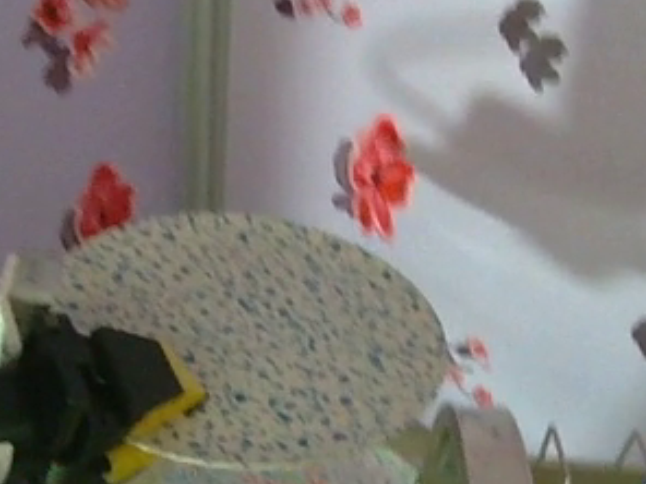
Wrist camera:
Give me the depth of the spot at pixel (326, 225).
a) 310.9 cm
b) 128.1 cm
c) 199.6 cm
d) 82.3 cm
-> d) 82.3 cm
How far does the camera sit from the spot at pixel (407, 166)?
a) 153.3 cm
b) 73.0 cm
-> b) 73.0 cm
Which is closer: the spot at pixel (551, 225), the spot at pixel (18, 386)?
a) the spot at pixel (551, 225)
b) the spot at pixel (18, 386)
-> b) the spot at pixel (18, 386)
The spot at pixel (273, 62) or the spot at pixel (537, 97): which one is farther away from the camera?
a) the spot at pixel (537, 97)
b) the spot at pixel (273, 62)
-> b) the spot at pixel (273, 62)
